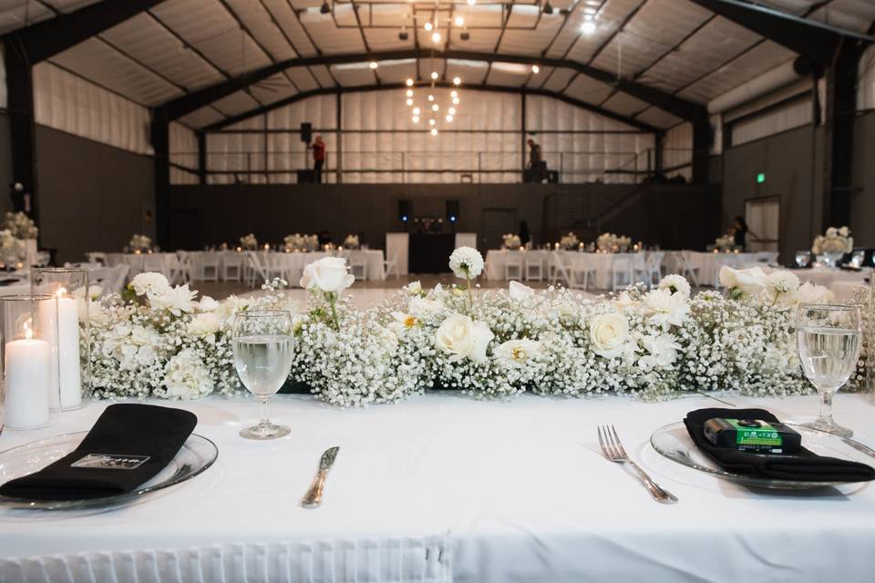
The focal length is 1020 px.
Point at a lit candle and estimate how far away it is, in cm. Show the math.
Position in the image: (65, 348)
Endpoints: (58, 288), (69, 408)
Size in the image = sqrt((69 - 58)^2 + (408 - 288)^2) = 121 px
Real size: about 16.8 cm
Distance from the camera = focal length * real size / size in the image = 1020 * 16.8 / 121 = 141.6 cm
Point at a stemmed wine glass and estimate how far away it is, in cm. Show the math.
Position in the image: (828, 354)
Endpoints: (828, 304), (828, 432)
Size in the image = 432 - 304 = 128 px
Real size: about 15.9 cm
Distance from the camera = focal length * real size / size in the image = 1020 * 15.9 / 128 = 126.7 cm
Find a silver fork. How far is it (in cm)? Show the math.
Position in the image: (622, 457)
Endpoints: (598, 428), (670, 503)
Size in the image = sqrt((670 - 598)^2 + (503 - 428)^2) = 104 px
Real size: about 12.3 cm
Distance from the camera = focal length * real size / size in the image = 1020 * 12.3 / 104 = 120.6 cm
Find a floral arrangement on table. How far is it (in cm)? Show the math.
Position in the image: (466, 340)
Endpoints: (94, 340), (794, 340)
Size in the image = 794 - 94 = 700 px
Real size: about 105.5 cm
Distance from the camera = focal length * real size / size in the image = 1020 * 105.5 / 700 = 153.7 cm
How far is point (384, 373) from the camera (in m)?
1.466
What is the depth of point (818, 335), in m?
1.266
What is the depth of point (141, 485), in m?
1.106
